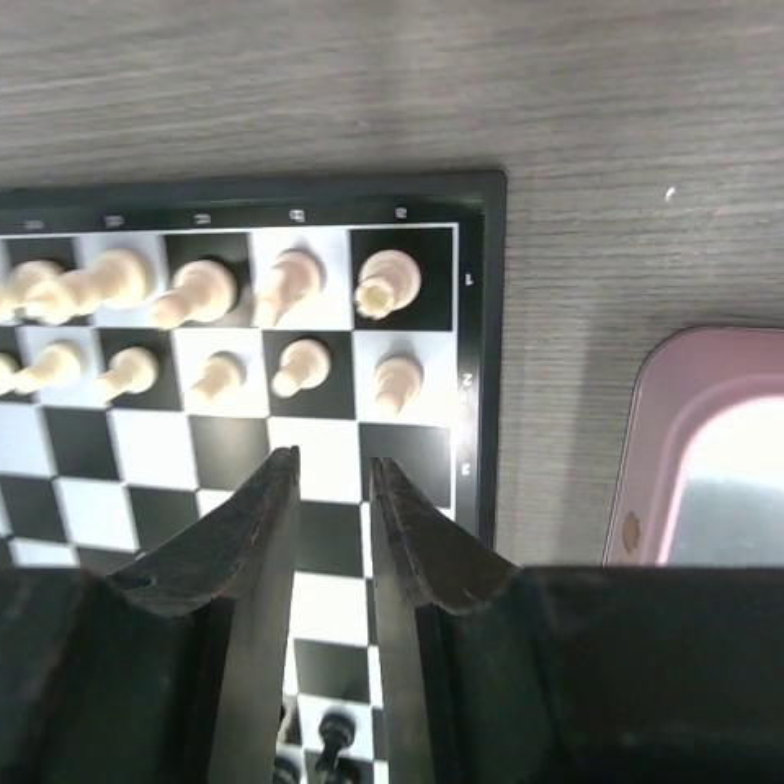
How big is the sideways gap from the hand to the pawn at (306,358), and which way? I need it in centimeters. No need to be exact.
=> left by 1
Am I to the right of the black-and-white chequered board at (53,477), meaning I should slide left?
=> Yes
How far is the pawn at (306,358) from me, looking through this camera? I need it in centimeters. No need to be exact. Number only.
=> 20
